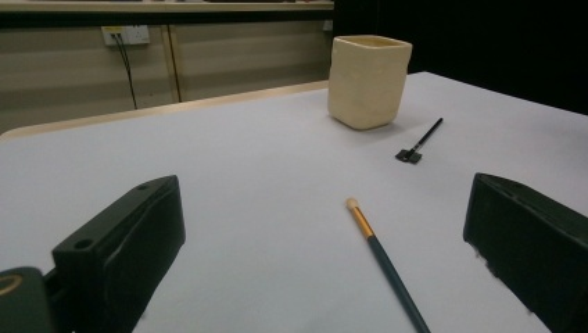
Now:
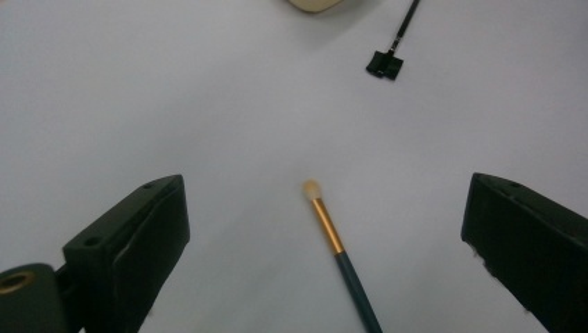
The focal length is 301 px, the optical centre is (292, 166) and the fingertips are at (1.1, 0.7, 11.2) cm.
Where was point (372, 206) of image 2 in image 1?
[398, 219]
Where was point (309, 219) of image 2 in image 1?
[348, 220]
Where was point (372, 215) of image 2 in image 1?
[398, 224]
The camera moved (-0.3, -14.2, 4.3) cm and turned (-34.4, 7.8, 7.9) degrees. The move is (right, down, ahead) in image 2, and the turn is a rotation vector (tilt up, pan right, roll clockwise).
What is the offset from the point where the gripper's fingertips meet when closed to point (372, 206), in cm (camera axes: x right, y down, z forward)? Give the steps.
In image 1: (398, 219)
Lens distortion: small
Corrected for the turn = (398, 219) rotated by (34.4, -7.8, -7.9) degrees = (354, 17)
Parallax in y = 17 - 206 = -189 px
Pixels from centre = 17 - 166 = -149 px
Depth = (focal length · move down - pixels from centre · move ahead) / parallax = (301 · (-14.2) - (-149) · 4.3) / (-189) = (-4274.2 - (-640.7)) / (-189) = -3633.5 / (-189) = 19.2 cm
Right of the camera = (x - centre x) · depth / focal length = (372 - 292) · 19.2 / 301 = 5.1 cm
Down from the camera = (y - centre y) · depth / focal length = (206 - 166) · 19.2 / 301 = 2.6 cm
From the fingertips = (right, down, depth) - fingertips = (5.1, 2.6, 19.2) - (1.1, 0.7, 11.2) = (4.0, 1.9, 8.0) cm
Would the fingertips close on that exact spot? no
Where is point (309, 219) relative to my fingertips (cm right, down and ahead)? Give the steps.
In image 1: (348, 220)
Lens distortion: small
Corrected for the turn = (348, 220) rotated by (34.4, -7.8, -7.9) degrees = (302, 25)
Parallax in y = 25 - 219 = -194 px
Pixels from centre = 25 - 166 = -141 px
Depth = (focal length · move down - pixels from centre · move ahead) / parallax = (301 · (-14.2) - (-141) · 4.3) / (-194) = (-4274.2 - (-606.3)) / (-194) = -3667.9 / (-194) = 18.9 cm
Right of the camera = (x - centre x) · depth / focal length = (309 - 292) · 18.9 / 301 = 1.1 cm
Down from the camera = (y - centre y) · depth / focal length = (219 - 166) · 18.9 / 301 = 3.3 cm
From the fingertips = (right, down, depth) - fingertips = (1.1, 3.3, 18.9) - (1.1, 0.7, 11.2) = (0.0, 2.6, 7.7) cm
Would the fingertips close on that exact spot? no
